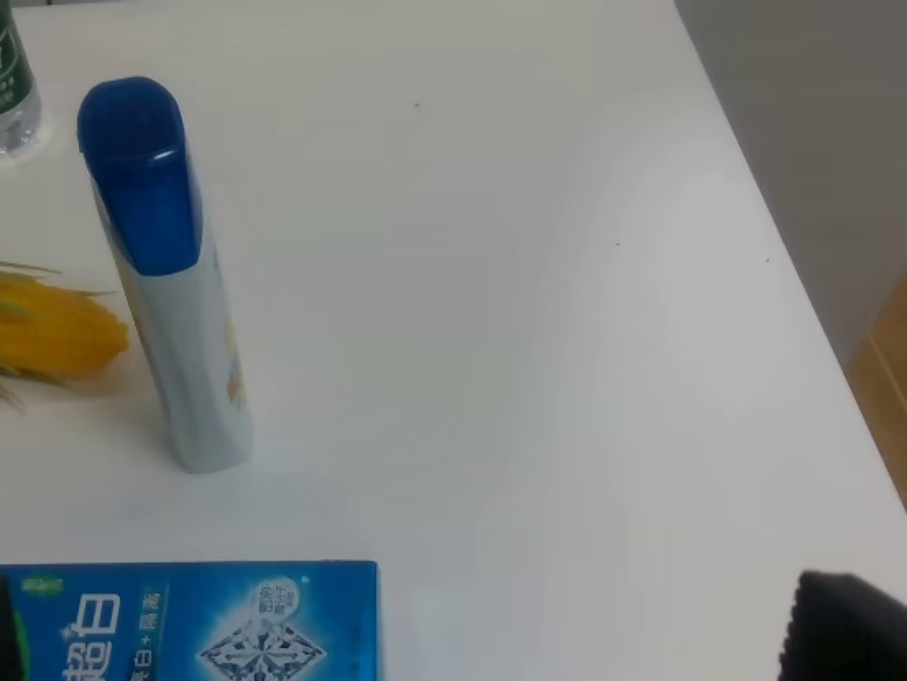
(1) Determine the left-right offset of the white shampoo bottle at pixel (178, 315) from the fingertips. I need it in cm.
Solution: 6.6 centimeters to the left
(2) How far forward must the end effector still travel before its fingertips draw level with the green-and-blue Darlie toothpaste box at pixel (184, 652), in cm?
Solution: 18.8 centimeters
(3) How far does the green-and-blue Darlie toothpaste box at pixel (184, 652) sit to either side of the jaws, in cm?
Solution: 6.6 centimeters to the left
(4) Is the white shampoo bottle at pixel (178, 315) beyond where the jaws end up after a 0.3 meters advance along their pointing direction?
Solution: no
